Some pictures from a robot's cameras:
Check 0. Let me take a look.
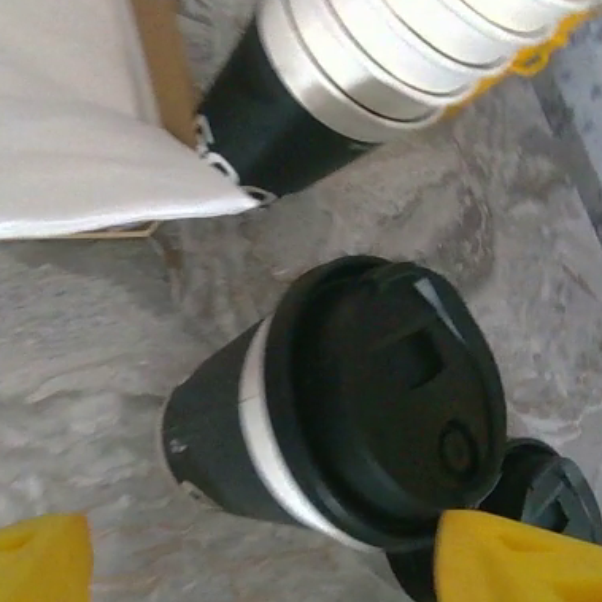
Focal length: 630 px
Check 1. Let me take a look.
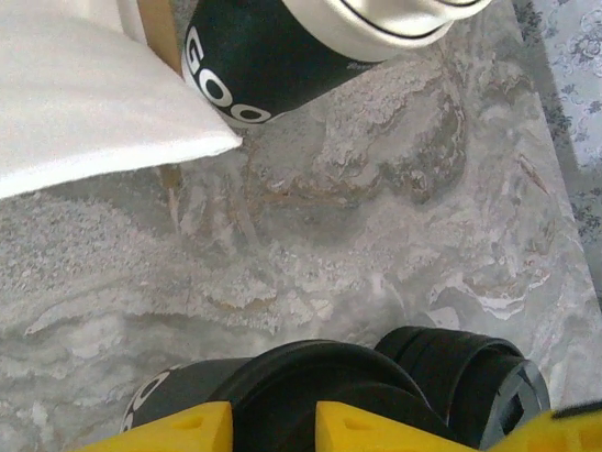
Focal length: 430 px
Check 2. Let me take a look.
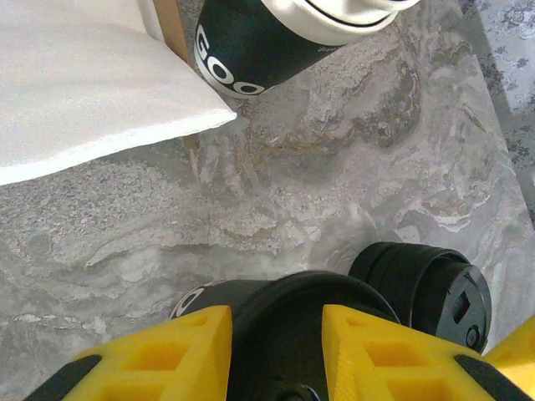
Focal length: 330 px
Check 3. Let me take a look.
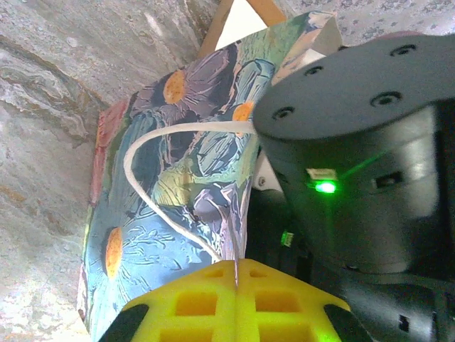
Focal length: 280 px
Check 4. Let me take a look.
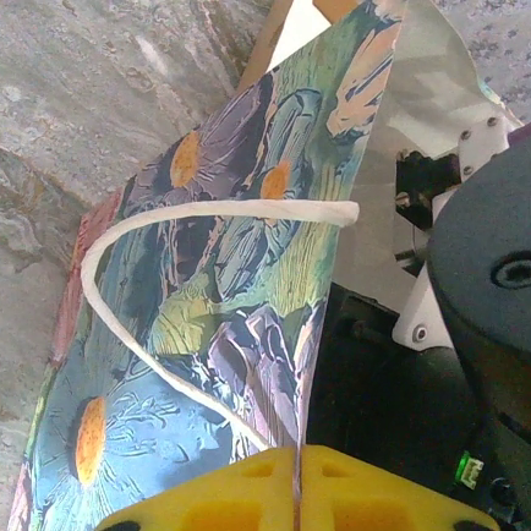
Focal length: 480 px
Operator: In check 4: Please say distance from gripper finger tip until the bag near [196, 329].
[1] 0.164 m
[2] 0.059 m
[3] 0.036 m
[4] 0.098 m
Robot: 2
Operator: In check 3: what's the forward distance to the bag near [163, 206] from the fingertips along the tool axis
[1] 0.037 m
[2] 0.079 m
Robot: 2
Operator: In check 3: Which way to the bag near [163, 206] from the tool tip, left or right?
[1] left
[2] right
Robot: 1
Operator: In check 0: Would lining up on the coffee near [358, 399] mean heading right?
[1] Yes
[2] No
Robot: 1
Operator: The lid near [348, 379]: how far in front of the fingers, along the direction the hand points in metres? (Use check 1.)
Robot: 0.018 m
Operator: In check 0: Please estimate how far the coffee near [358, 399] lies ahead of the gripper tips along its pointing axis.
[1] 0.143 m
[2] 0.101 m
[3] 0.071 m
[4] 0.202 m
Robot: 3
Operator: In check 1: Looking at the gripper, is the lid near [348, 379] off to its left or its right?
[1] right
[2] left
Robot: 1
